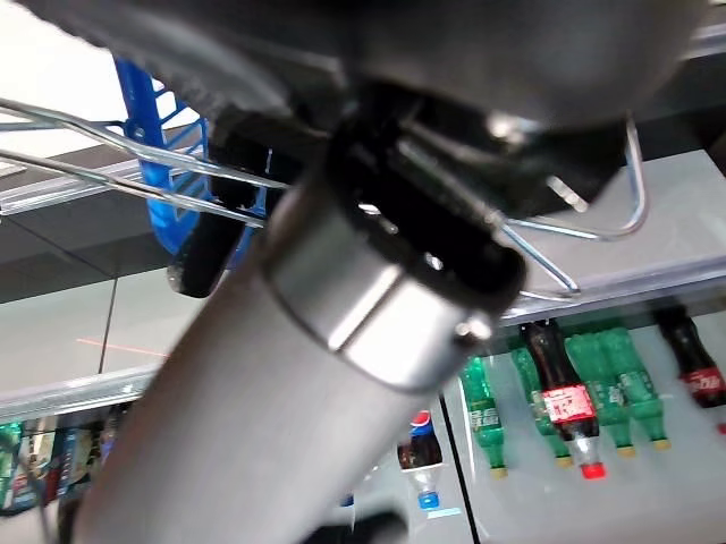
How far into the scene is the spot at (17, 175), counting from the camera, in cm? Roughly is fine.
73 cm.

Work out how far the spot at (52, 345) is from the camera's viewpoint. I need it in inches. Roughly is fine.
34 in.

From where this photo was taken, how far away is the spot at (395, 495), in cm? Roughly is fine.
66 cm.

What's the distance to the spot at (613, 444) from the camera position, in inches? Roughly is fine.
24 in.

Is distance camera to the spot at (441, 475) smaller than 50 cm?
No.

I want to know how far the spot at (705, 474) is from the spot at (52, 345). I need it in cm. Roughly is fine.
146 cm.

